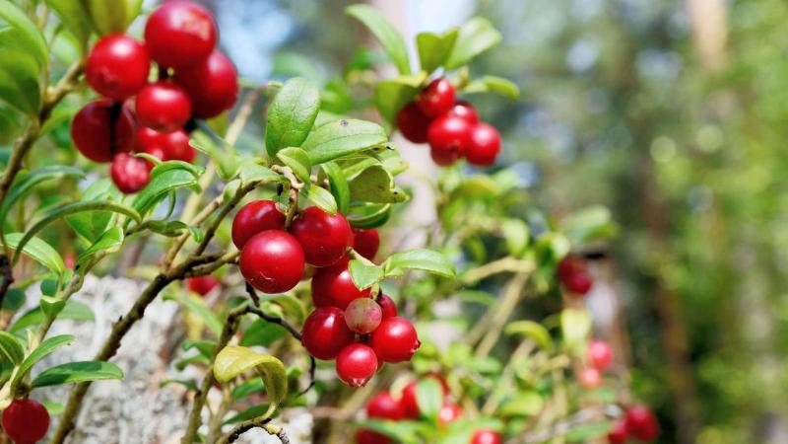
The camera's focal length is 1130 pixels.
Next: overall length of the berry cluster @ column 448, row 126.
0.7in
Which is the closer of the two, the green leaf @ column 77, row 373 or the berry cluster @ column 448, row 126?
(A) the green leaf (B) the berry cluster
(A)
